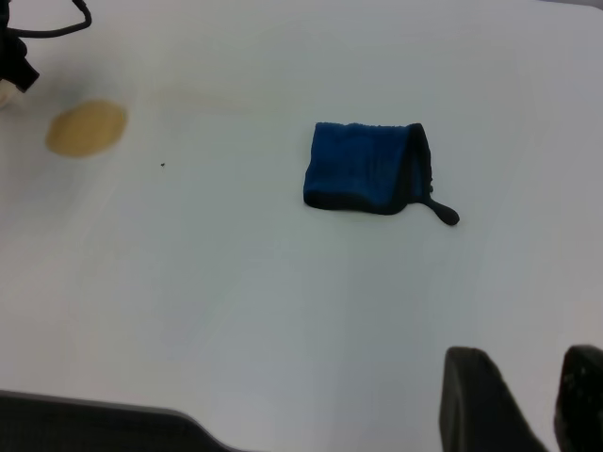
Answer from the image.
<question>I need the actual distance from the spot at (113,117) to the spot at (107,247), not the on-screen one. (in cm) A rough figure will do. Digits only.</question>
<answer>17</answer>
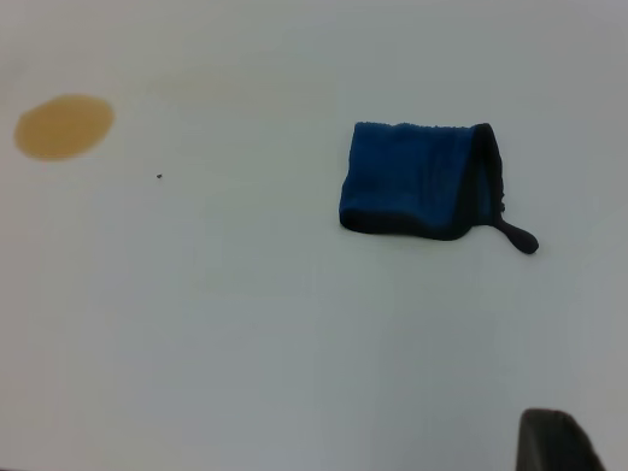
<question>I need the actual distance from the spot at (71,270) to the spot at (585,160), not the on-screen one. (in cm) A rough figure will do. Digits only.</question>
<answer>41</answer>
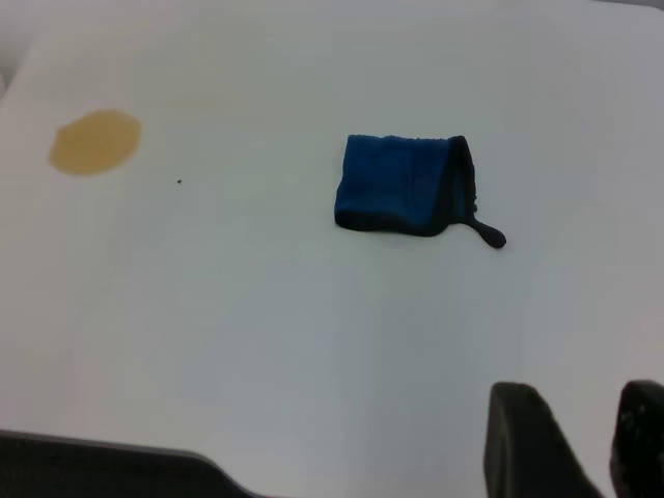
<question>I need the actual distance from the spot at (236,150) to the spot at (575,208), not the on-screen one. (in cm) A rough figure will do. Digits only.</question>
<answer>32</answer>
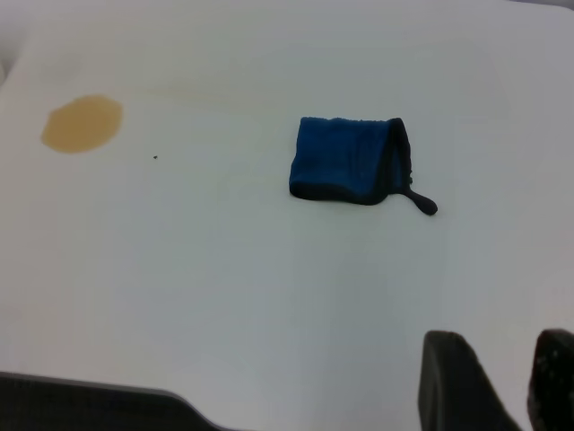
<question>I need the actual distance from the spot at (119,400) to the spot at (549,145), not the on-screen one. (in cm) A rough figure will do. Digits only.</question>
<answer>51</answer>
